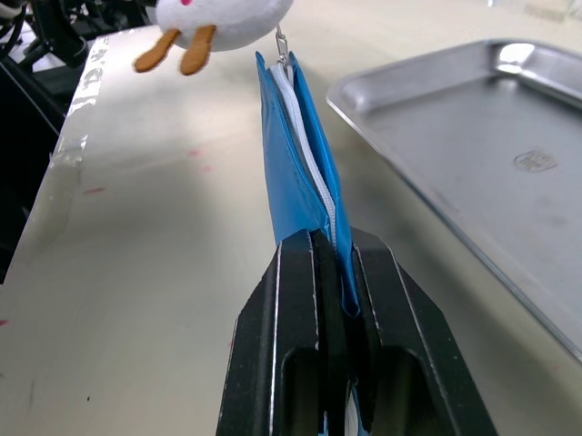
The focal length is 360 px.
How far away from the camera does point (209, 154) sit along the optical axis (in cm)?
28.6

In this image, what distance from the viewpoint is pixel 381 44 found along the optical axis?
1.429 ft

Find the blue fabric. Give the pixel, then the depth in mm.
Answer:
(295, 182), 110 mm

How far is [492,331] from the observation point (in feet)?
0.478

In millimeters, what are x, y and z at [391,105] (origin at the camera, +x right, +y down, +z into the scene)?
(85, -91, 302)

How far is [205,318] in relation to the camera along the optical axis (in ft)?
0.558

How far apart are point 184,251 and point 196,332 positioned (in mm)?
56

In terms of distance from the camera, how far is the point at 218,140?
0.988 ft

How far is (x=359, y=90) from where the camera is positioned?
307mm

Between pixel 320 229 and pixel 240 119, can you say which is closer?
pixel 320 229

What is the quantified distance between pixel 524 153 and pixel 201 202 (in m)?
0.218

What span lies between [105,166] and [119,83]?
0.208m

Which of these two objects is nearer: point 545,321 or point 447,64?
point 545,321

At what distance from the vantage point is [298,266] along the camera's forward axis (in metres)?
0.070

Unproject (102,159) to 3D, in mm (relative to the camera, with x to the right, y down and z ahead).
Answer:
(-162, -46, 306)

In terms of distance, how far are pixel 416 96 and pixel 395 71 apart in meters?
0.029

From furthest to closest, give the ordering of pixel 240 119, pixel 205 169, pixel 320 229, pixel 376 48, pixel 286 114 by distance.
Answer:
pixel 376 48
pixel 240 119
pixel 205 169
pixel 286 114
pixel 320 229

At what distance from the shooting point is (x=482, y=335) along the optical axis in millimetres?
145
